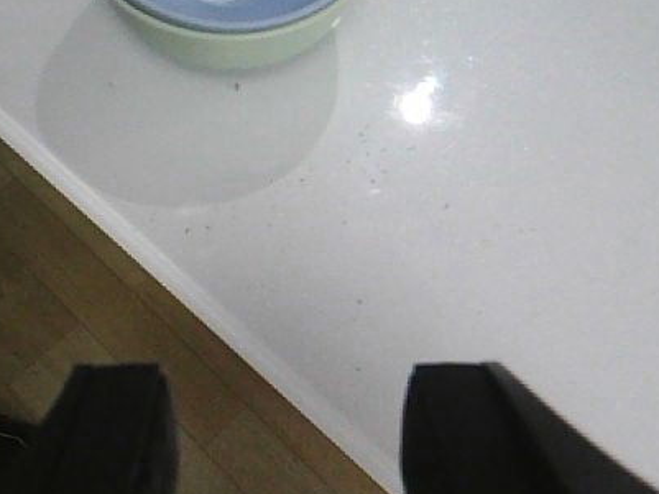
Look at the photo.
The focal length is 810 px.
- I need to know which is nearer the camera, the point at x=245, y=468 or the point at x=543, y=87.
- Between the point at x=245, y=468 and the point at x=543, y=87, the one closer to the camera is the point at x=543, y=87.
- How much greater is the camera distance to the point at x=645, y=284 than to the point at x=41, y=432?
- The point at x=645, y=284 is more remote from the camera than the point at x=41, y=432 by 10.4 in.
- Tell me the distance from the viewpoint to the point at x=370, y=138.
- The camera is separated from the point at x=370, y=138 by 14.7 in.
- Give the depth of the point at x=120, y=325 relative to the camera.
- From the look of it, the point at x=120, y=325 is 44.2 in from the camera.
